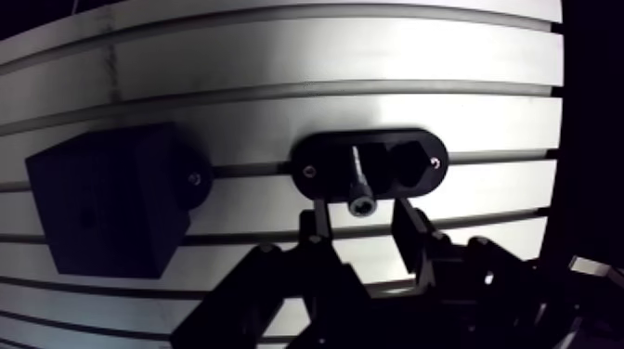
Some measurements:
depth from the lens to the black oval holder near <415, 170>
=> ~0.196 m
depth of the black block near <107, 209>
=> ~0.166 m
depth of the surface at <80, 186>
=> ~0.163 m
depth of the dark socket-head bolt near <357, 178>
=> ~0.196 m
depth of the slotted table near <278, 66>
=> ~0.213 m
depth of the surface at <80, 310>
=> ~0.274 m
